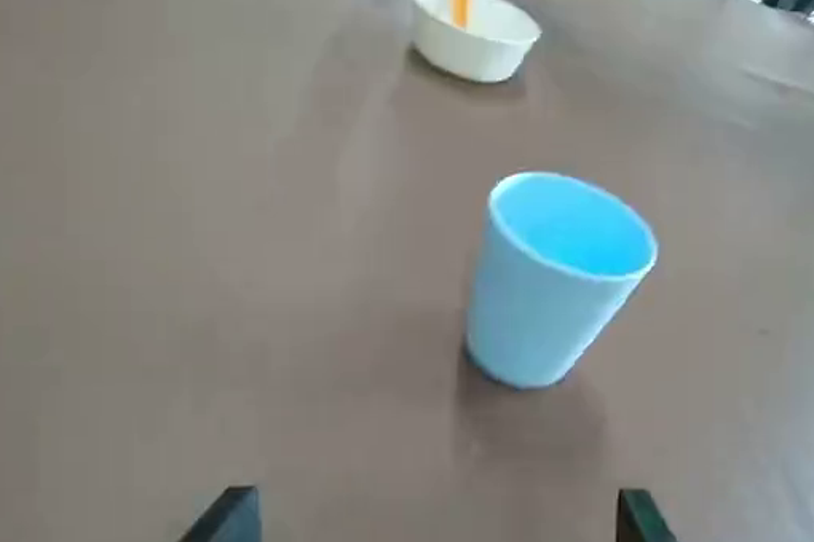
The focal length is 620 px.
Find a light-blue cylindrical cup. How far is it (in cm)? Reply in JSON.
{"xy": [545, 305], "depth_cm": 26.0}
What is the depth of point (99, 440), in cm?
22.8
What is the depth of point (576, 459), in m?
0.289
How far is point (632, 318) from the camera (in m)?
0.380
